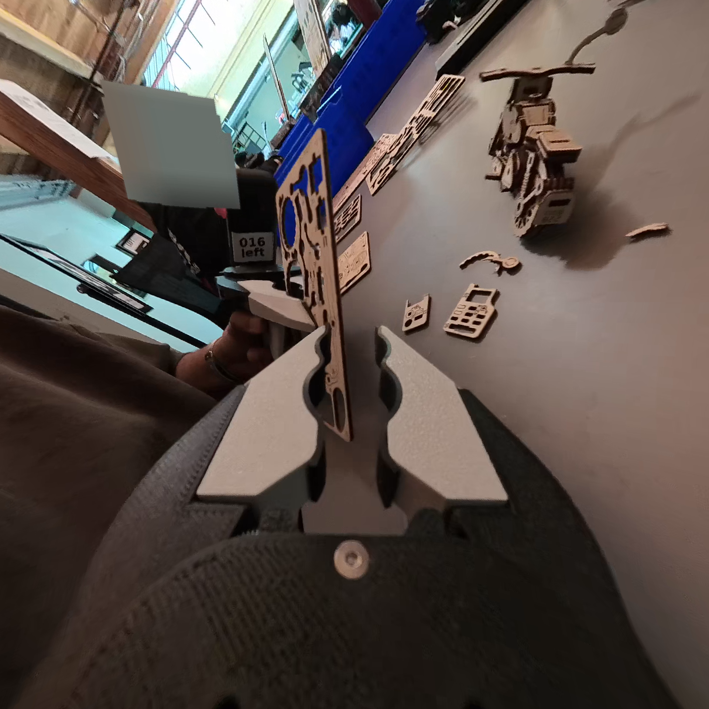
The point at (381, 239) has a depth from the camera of 34.4 cm.
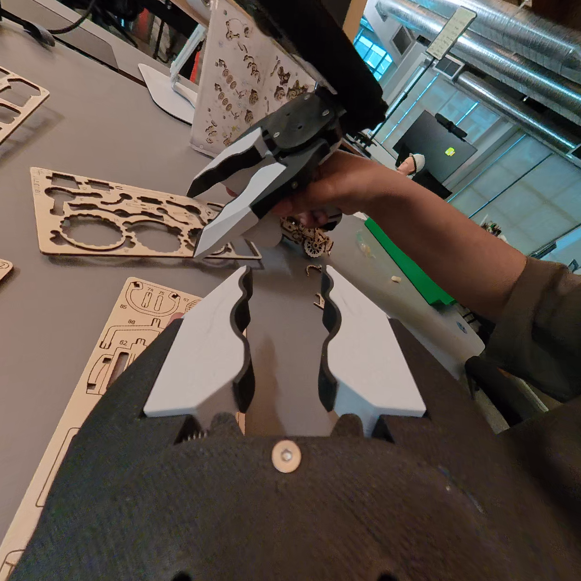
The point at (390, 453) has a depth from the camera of 5.1 cm.
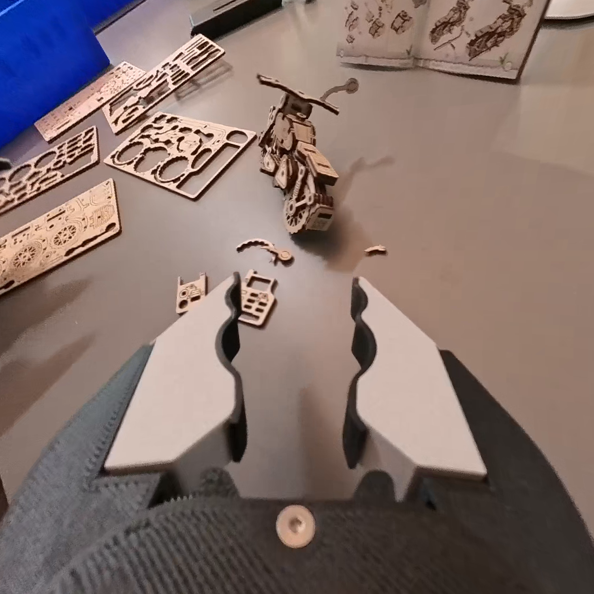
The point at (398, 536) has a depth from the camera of 4.7 cm.
